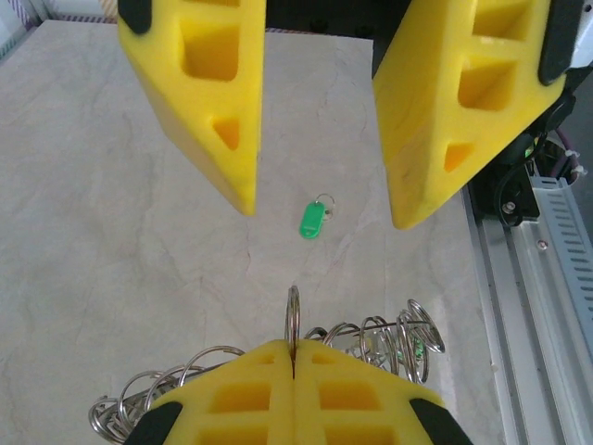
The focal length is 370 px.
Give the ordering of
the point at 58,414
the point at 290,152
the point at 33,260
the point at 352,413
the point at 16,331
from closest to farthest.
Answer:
the point at 352,413 < the point at 58,414 < the point at 16,331 < the point at 33,260 < the point at 290,152

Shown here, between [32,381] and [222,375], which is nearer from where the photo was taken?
[222,375]

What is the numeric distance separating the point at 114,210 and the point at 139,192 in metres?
0.04

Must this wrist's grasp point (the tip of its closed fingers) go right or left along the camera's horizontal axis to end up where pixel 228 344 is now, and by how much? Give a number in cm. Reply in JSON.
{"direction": "left", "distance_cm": 5.9}

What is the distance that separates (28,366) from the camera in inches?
12.83

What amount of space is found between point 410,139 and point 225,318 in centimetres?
30.4

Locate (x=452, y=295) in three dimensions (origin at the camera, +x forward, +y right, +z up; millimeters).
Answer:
(361, 161, -71)

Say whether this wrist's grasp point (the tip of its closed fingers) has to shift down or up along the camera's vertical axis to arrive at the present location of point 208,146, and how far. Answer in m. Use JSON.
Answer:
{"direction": "up", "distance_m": 0.049}

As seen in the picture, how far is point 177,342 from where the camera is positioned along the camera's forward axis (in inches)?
13.26

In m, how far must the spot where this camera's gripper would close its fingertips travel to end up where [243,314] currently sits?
0.27

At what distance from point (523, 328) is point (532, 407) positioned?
0.226 feet

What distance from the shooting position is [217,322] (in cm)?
34.7

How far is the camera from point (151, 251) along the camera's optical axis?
392 mm

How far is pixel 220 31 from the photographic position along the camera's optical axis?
0.06 meters

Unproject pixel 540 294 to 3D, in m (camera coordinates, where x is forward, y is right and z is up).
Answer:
(0.359, 0.249, -0.070)

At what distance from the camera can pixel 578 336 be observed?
1.099ft

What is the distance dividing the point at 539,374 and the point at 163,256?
376 millimetres

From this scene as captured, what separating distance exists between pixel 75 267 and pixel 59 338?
7.6 cm

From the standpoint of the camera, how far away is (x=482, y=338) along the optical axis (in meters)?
0.34

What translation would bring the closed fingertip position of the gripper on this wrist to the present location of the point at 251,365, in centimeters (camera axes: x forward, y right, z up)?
(-1.6, -0.9, 0.5)

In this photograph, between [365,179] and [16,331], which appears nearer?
[16,331]

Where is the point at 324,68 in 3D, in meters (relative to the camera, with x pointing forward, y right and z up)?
(0.578, 0.053, 0.248)

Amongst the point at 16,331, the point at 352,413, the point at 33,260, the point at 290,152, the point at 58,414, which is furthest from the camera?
the point at 290,152

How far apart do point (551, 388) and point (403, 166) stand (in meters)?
0.34

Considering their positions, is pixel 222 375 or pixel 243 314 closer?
pixel 222 375

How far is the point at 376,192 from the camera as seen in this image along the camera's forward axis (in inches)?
17.09

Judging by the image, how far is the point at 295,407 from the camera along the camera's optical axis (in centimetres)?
6.2
